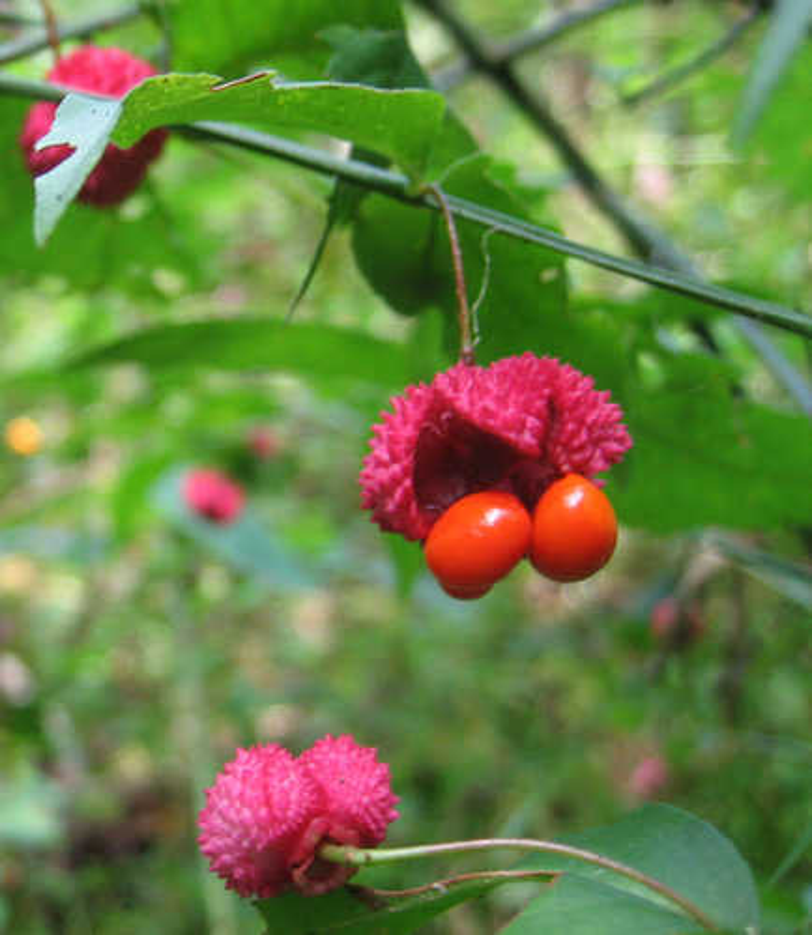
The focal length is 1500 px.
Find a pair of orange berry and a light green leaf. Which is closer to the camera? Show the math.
Pair of orange berry: pixel (521, 533), depth ~ 10.2 cm
Light green leaf: pixel (257, 348), depth ~ 17.8 cm
Compare the depths: 10.2 < 17.8
Closer: pair of orange berry
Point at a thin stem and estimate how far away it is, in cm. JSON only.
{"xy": [457, 279], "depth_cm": 11.0}
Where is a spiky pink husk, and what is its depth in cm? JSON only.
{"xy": [487, 438], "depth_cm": 10.8}
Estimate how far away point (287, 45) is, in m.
0.140
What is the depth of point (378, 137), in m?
0.110
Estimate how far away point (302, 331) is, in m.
0.178
